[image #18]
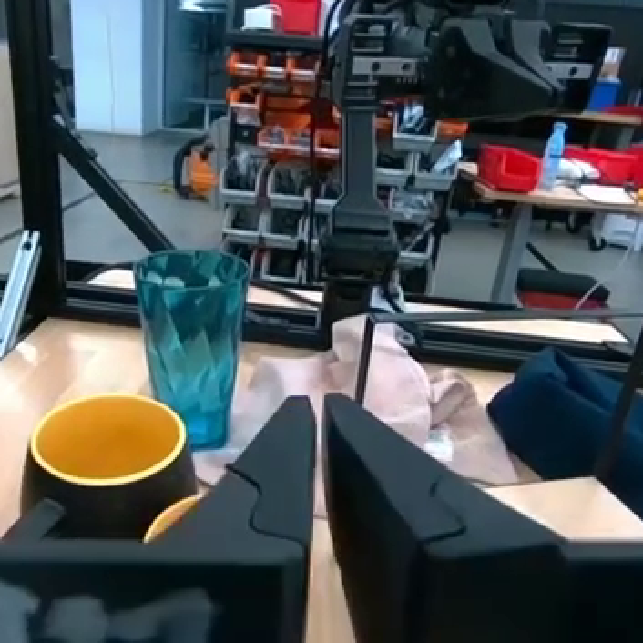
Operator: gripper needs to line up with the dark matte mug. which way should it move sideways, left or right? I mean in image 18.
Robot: Left.
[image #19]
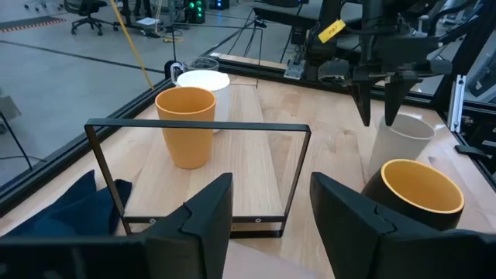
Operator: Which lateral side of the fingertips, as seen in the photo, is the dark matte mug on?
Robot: Right.
